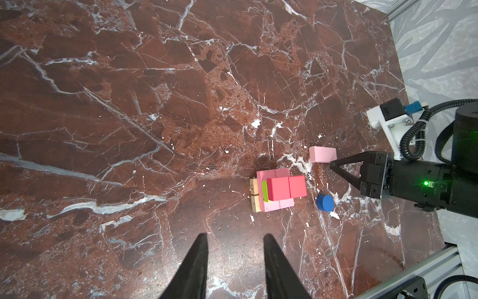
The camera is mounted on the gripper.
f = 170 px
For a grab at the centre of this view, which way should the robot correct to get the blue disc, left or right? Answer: Right.
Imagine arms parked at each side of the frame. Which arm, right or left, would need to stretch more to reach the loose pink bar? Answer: Left.
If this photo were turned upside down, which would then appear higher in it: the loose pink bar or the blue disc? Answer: The blue disc.
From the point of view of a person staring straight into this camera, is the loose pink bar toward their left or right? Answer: Left.
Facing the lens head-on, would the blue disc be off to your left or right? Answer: Left.
